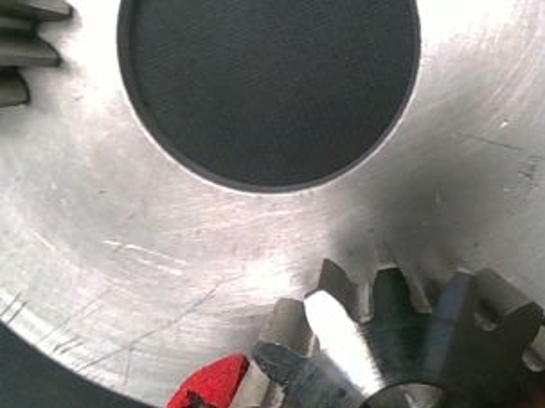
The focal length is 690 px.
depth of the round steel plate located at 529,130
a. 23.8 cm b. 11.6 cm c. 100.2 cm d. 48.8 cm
b

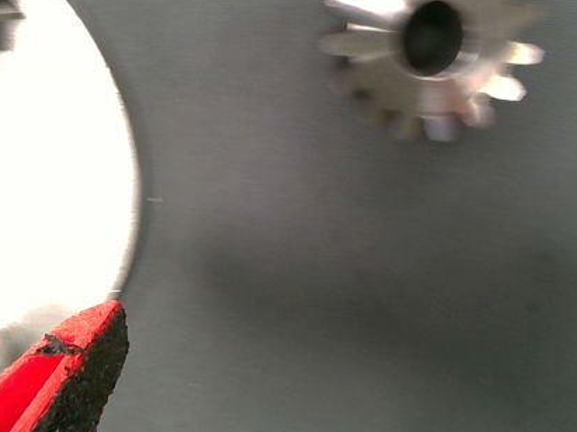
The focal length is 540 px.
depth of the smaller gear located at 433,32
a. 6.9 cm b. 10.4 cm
b

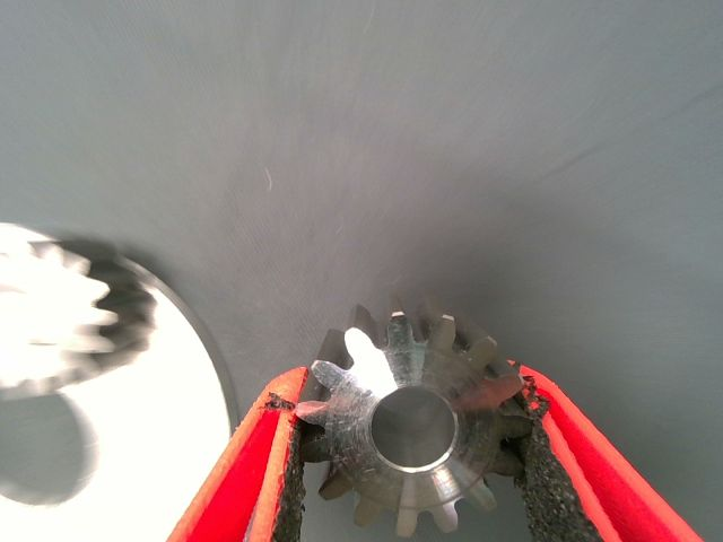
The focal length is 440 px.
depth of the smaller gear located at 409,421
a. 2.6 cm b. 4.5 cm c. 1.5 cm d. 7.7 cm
d

